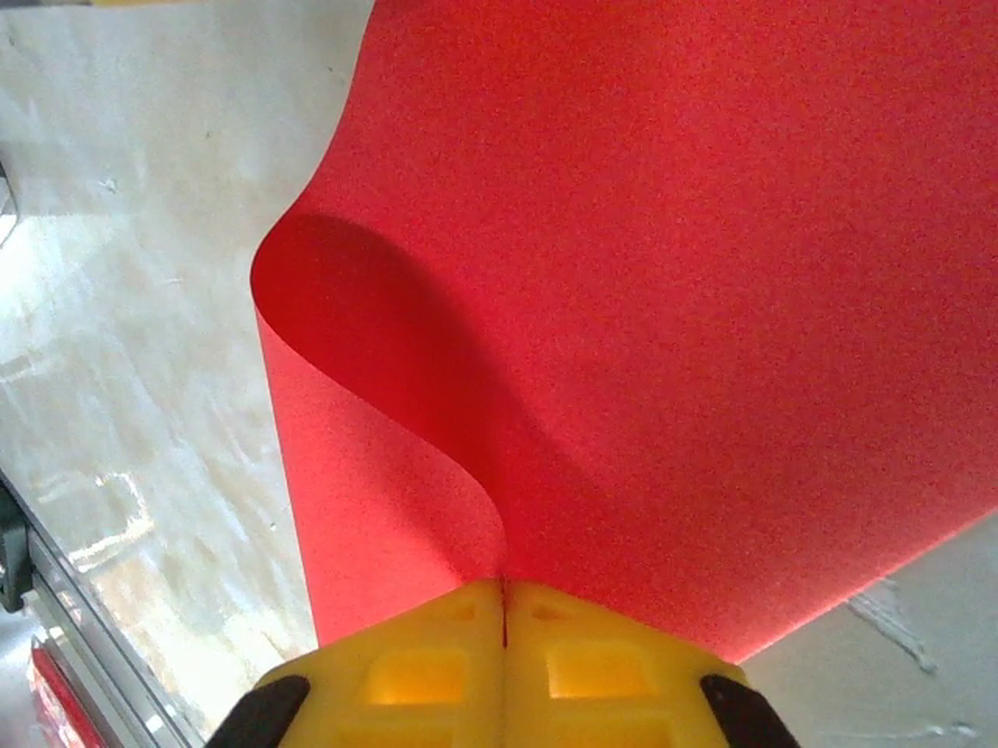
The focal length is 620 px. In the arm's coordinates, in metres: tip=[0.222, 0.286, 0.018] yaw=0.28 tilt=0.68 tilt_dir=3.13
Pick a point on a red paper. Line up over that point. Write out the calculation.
Red paper: at (643, 265)
Going straight down, the gripper lands at: (535, 585)
Error right in the image ≈ 0.016 m
Error up in the image ≈ 0.053 m
Image right, in the arm's axes = (cos(yaw), sin(yaw)) = (cos(0.28), sin(0.28)) = (0.961, 0.276)
Image up, in the arm's axes = (-sin(yaw), cos(yaw)) = (-0.276, 0.961)
Move = error right × image right + error up × image up = 0.016 × (0.961, 0.276) + 0.053 × (-0.276, 0.961) = (0.001, 0.055) m
New position = tip + move = (0.222, 0.286) + (0.001, 0.055) = (0.223, 0.341) m
Distance to move = √(0.001² + 0.055²) = 0.055 m
Lined up before the move (within 0.02 m)? 0.055 ≥ 0.02, so no
